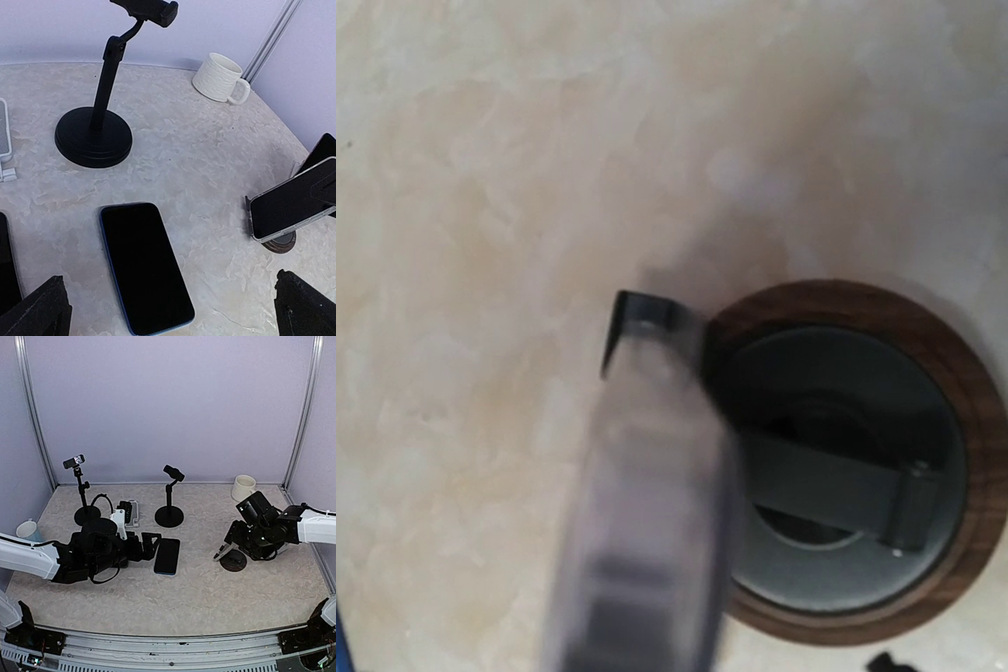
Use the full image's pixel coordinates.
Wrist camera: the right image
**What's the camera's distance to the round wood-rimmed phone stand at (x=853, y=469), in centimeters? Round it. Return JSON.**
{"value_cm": 16}

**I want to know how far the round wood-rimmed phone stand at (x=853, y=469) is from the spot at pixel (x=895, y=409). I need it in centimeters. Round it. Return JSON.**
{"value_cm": 2}

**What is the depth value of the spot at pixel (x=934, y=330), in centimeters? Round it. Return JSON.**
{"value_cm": 17}

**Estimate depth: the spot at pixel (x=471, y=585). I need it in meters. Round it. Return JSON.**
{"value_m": 0.22}

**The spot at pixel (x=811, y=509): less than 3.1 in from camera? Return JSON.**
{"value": false}

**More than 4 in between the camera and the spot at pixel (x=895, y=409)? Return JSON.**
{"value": true}

